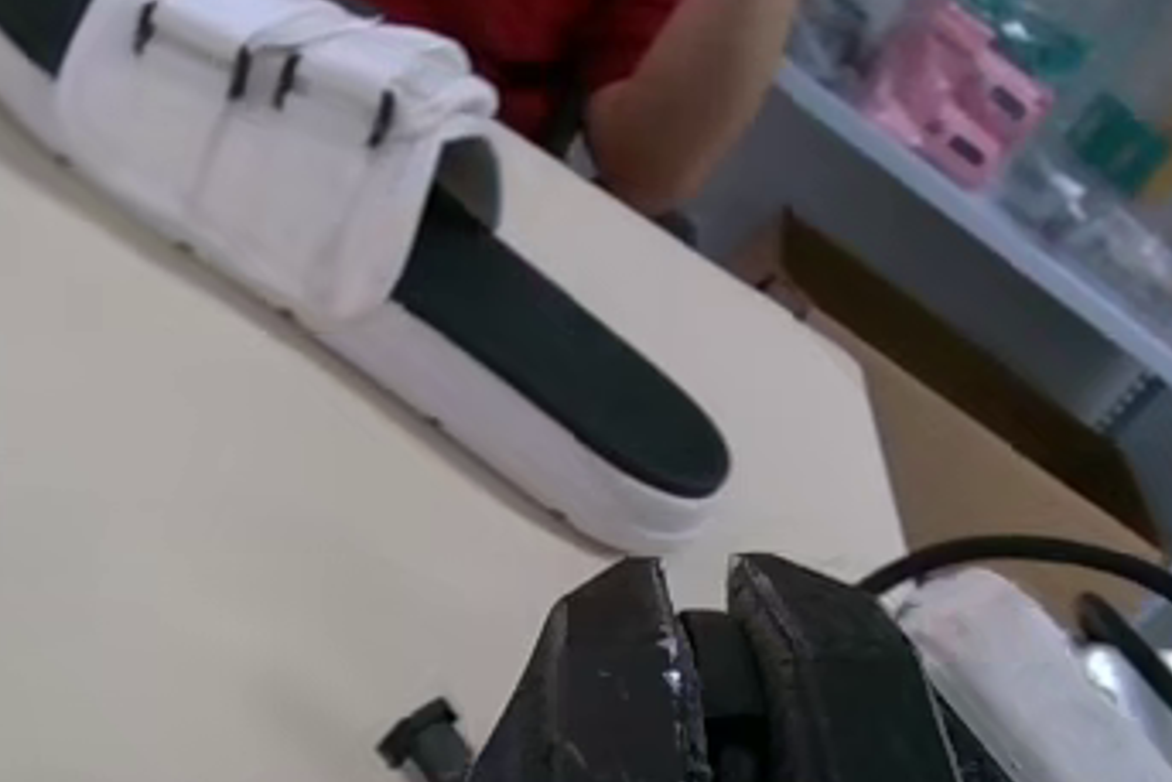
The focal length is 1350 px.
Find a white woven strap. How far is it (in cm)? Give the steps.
Position in the image: (281, 124)
Endpoints: (82, 21), (422, 204)
Span in the image = √((422 − 82)² + (204 − 21)²) = 386 px
Real span ≈ 10.1 cm
Distance from the camera = focal length × real span ÷ span in the image = 1350 × 10.1 ÷ 386 = 35.3 cm
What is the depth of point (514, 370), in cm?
37.8
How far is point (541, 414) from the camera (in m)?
0.375
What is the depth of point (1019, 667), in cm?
16.6
